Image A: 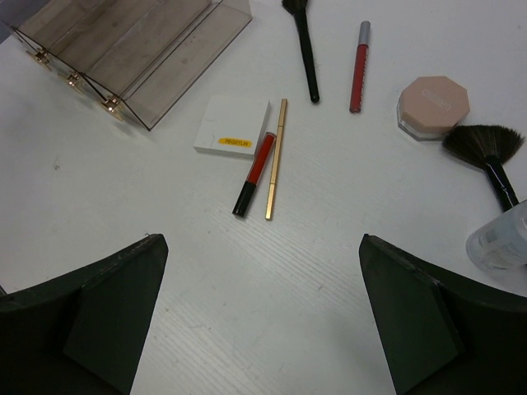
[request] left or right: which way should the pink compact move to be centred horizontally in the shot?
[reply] Left
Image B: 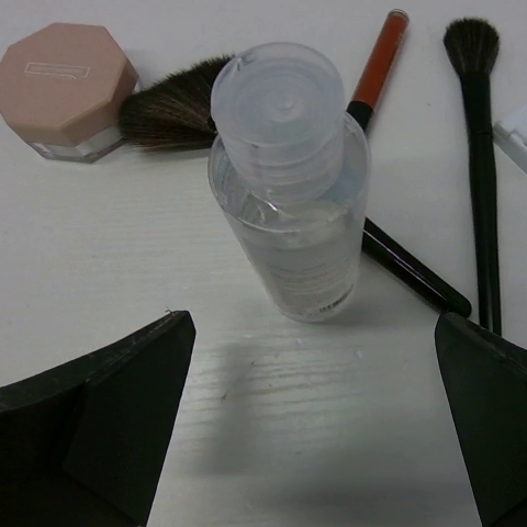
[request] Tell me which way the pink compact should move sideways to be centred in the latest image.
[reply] Right
